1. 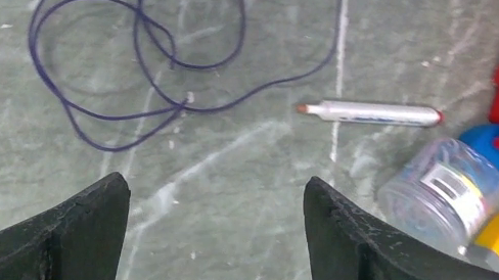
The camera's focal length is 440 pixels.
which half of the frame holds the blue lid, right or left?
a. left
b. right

b

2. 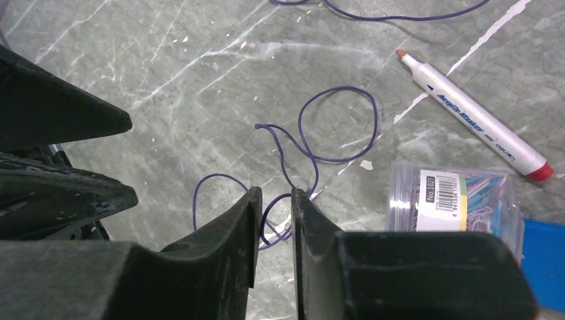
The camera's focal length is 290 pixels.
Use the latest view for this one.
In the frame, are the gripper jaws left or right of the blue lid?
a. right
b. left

b

